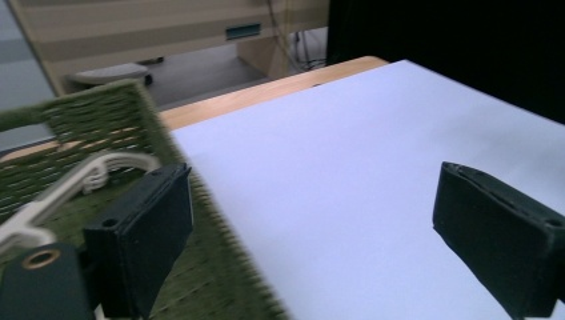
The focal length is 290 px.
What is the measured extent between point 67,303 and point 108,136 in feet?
1.04

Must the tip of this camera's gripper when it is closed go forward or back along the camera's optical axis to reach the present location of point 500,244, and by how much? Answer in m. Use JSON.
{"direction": "back", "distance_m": 0.043}

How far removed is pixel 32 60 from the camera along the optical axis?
107.5 cm

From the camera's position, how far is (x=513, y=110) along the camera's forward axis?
543 millimetres

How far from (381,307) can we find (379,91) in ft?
1.41

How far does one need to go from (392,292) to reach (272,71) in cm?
183.2

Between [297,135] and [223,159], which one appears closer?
[223,159]

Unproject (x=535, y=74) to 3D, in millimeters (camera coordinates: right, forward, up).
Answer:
(694, 790, 237)

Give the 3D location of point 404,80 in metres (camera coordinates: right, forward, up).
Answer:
(0.262, 0.621, 0.171)

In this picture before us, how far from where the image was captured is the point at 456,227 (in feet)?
0.28

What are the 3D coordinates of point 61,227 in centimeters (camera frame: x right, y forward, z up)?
(-22.8, 29.5, -6.9)

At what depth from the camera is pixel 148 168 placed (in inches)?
13.46

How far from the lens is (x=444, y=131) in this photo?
47.7 cm

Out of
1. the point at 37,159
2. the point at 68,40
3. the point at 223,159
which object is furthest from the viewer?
the point at 68,40

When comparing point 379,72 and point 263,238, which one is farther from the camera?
point 379,72

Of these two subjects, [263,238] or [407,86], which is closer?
[263,238]

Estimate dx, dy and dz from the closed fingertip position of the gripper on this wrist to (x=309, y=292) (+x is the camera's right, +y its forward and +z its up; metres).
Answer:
(0.015, 0.148, -0.113)

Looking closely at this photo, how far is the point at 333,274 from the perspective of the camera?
0.28 m

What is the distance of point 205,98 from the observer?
1731mm

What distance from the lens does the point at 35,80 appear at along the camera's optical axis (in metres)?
1.11

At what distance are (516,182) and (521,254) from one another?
1.375ft

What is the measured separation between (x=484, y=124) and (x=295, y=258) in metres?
0.43

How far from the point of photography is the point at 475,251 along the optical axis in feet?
0.26

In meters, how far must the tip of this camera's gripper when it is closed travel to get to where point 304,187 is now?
0.25

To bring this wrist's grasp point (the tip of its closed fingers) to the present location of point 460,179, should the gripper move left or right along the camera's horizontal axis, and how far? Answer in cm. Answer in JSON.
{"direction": "right", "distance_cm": 4.2}

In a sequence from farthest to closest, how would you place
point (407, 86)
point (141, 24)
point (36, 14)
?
point (141, 24)
point (36, 14)
point (407, 86)

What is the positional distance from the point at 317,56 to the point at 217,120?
1809 mm
